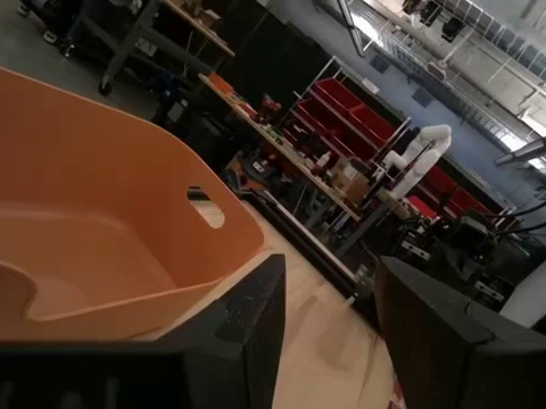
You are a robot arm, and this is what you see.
### Depth reading at the spot at pixel column 243, row 65 in metres? Tell me briefly.
It's about 3.99 m away.

### Seen from the camera, which is farther off, the spot at pixel column 8, row 320 or the spot at pixel column 48, row 331? Tell me briefly.
The more distant is the spot at pixel column 48, row 331.

### Give me the depth of the spot at pixel column 509, row 92. Report lengths in metres. Tell me briefly.
It's about 3.95 m away.

### Compared with the spot at pixel column 366, row 100, is the spot at pixel column 405, row 41 farther from the camera?
yes

